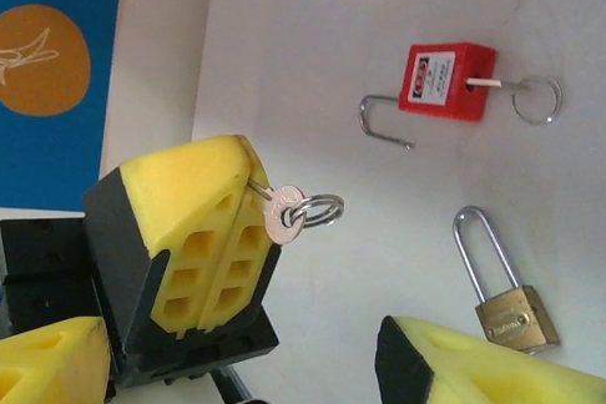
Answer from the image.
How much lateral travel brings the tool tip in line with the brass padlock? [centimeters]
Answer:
right: 12.0
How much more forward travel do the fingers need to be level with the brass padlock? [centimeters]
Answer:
9.2
